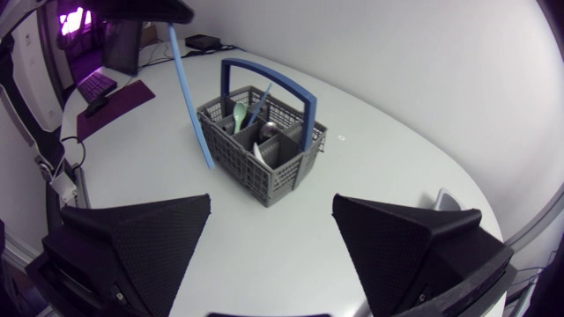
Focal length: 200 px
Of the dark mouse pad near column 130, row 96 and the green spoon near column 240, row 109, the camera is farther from the dark mouse pad.
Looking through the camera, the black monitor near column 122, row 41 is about 71.3 cm away.
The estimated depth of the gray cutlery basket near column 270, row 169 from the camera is 28.6 cm.
